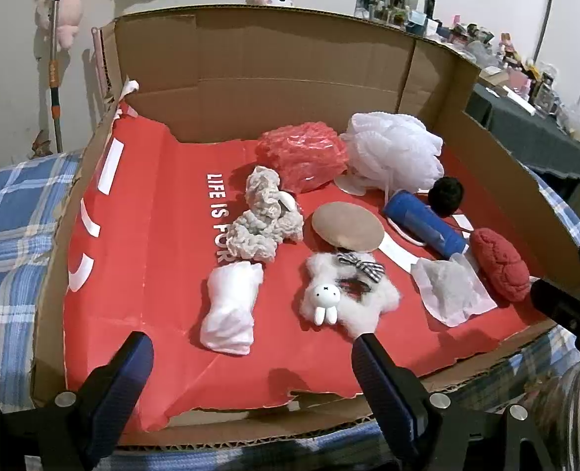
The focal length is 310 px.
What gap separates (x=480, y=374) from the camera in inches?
4.74

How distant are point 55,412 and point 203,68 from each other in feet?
0.87

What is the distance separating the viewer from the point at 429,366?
0.505ft

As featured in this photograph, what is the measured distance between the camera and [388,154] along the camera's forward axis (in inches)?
9.10

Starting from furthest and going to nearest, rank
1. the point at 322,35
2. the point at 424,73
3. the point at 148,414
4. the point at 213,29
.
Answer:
1. the point at 424,73
2. the point at 322,35
3. the point at 213,29
4. the point at 148,414

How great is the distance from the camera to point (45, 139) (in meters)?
0.92

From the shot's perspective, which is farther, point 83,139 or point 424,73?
point 83,139

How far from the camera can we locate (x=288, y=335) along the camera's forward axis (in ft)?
0.53

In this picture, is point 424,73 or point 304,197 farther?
point 424,73

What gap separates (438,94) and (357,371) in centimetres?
32.9

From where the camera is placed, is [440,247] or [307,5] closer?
[440,247]

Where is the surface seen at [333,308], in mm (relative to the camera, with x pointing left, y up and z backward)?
(-24, -39, -163)

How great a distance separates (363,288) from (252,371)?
80mm

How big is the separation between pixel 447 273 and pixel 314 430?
0.499ft

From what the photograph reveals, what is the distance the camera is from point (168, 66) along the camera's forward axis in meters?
0.22

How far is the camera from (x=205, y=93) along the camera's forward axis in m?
0.25

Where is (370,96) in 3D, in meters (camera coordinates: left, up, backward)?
(-0.087, 0.146, -0.292)

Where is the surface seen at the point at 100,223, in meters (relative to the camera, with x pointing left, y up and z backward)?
(0.111, 0.009, -0.155)

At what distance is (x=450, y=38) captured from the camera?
2.972ft

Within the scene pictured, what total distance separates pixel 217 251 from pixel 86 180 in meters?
0.10

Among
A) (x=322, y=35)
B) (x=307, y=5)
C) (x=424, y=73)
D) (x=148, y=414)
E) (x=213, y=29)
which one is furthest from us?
(x=307, y=5)

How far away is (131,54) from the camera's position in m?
0.20
